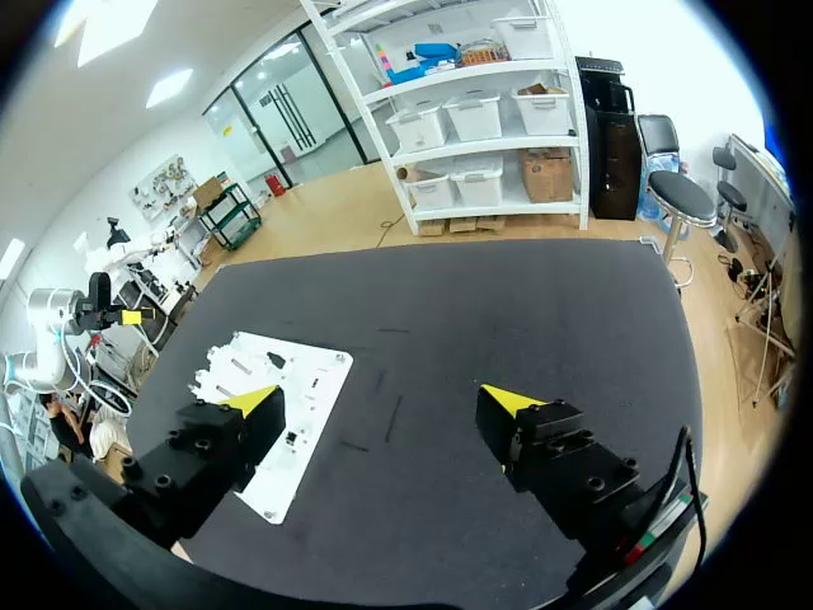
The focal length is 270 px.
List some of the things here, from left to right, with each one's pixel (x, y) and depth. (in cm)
- brown cardboard box: [210, 189]; 253.2 cm
- red fire extinguisher: [273, 183]; 320.7 cm
- blue plastic object: [405, 75]; 96.8 cm
- white plastic bin: [419, 126]; 114.4 cm
- brown cardboard box: [428, 228]; 163.0 cm
- white plastic bin: [430, 193]; 144.6 cm
- brown cardboard box: [466, 224]; 151.0 cm
- white plastic bin: [474, 115]; 100.5 cm
- white plastic bin: [478, 181]; 126.6 cm
- brown cardboard box: [488, 223]; 143.6 cm
- brown cardboard box: [546, 173]; 109.9 cm
- white plastic bin: [548, 113]; 83.5 cm

